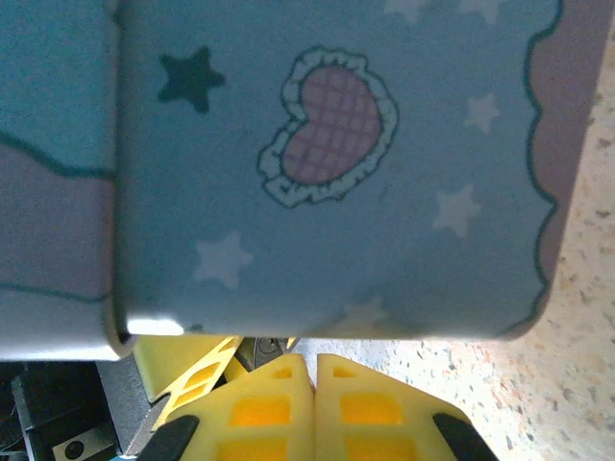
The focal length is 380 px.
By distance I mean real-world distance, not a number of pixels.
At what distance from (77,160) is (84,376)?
134 mm

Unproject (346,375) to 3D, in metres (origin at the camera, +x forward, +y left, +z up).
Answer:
(0.080, -0.008, -0.030)

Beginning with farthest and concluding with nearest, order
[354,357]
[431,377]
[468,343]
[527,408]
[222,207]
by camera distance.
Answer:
[354,357] > [431,377] > [468,343] > [527,408] > [222,207]

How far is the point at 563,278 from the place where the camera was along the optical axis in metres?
0.074

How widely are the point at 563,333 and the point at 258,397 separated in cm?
6.2

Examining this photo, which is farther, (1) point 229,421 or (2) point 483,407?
(2) point 483,407

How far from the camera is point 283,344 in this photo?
141mm

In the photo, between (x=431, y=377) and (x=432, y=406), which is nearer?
(x=432, y=406)

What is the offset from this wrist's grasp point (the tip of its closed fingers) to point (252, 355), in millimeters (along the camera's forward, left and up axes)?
(32, 20, -6)

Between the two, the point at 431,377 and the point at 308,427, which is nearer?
the point at 308,427

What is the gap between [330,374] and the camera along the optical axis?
0.259 ft

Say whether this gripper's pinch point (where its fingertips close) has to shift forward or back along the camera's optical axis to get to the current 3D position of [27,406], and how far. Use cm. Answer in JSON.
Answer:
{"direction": "forward", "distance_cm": 3.7}

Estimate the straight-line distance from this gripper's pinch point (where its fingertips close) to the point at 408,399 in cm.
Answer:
3.0

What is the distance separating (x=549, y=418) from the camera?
0.264ft

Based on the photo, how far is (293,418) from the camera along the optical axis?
0.207 ft

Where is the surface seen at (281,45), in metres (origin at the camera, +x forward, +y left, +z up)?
(0.037, 0.003, 0.019)

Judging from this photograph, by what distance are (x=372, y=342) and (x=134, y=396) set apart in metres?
0.112

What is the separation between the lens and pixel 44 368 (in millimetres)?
135

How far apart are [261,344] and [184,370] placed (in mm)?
30

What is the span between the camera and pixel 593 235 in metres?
0.067

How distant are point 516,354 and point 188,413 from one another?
74mm

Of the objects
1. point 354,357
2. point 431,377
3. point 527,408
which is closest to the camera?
point 527,408

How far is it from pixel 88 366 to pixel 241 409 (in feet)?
0.338

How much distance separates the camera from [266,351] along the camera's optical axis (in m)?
0.129

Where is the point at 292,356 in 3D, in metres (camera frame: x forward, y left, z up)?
(0.086, 0.004, -0.028)

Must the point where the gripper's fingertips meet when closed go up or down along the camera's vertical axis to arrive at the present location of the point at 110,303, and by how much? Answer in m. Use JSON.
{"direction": "up", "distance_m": 0.027}

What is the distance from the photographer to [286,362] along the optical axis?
8.4 centimetres
